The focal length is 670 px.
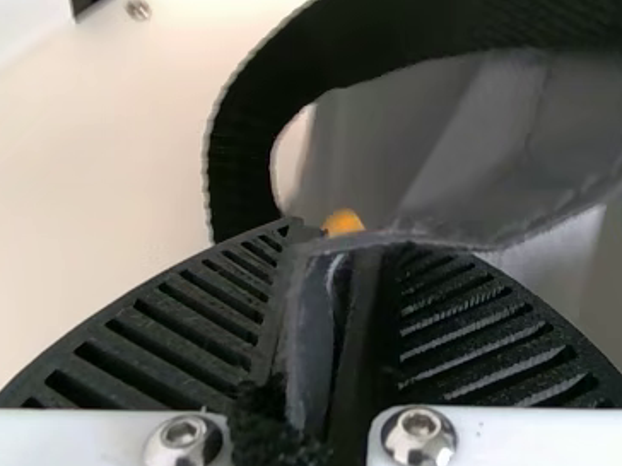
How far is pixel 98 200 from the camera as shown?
402 mm

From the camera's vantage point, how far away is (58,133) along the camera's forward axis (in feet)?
1.344

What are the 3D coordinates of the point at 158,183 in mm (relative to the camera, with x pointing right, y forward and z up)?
(-91, 413, 31)

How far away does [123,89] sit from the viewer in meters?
0.427

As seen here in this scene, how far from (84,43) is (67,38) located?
0.011m

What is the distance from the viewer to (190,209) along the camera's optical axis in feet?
1.351

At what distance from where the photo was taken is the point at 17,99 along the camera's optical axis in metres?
0.411

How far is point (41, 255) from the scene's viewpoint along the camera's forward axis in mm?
387

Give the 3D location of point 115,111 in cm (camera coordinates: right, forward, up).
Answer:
(-11.9, 42.1, 7.5)

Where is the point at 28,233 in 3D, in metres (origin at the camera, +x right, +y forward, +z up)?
(-0.155, 0.389, 0.001)

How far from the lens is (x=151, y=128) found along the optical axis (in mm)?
422

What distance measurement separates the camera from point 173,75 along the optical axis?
1.434ft

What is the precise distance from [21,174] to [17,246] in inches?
1.67

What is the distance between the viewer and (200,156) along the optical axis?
0.425 meters

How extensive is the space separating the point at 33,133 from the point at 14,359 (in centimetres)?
12.9
